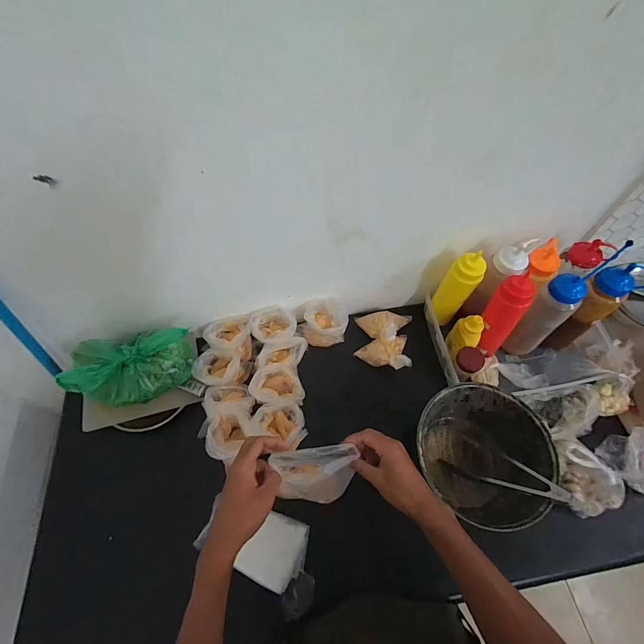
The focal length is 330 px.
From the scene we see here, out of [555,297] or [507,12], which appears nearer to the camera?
[507,12]

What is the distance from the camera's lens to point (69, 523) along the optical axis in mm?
618

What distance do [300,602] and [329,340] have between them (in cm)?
48.9

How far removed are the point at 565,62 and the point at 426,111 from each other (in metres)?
0.175

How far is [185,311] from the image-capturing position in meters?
0.828

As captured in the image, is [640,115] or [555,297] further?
[555,297]

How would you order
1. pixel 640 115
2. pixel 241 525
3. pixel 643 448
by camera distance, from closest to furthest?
1. pixel 241 525
2. pixel 640 115
3. pixel 643 448

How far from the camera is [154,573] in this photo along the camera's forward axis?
2.116ft

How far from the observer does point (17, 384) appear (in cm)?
86.7

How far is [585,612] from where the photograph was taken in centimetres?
113.0

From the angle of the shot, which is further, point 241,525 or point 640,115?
point 640,115

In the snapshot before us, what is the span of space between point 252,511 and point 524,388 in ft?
2.006

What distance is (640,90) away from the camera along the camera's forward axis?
47.7cm

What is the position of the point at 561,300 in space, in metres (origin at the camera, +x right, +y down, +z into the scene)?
(0.453, -0.041, 0.632)

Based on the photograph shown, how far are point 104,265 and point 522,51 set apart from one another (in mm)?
753

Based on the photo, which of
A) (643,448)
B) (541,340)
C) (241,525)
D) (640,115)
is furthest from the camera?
(541,340)

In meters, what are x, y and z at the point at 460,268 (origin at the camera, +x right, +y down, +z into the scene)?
(0.277, -0.107, 0.669)

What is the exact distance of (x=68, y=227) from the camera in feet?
1.930

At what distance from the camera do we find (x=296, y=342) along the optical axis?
2.435 ft

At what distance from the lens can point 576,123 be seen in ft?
1.678

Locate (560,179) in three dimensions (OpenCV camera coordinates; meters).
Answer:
(0.426, -0.254, 0.598)

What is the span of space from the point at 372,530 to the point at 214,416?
0.440m

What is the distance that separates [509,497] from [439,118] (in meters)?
0.674
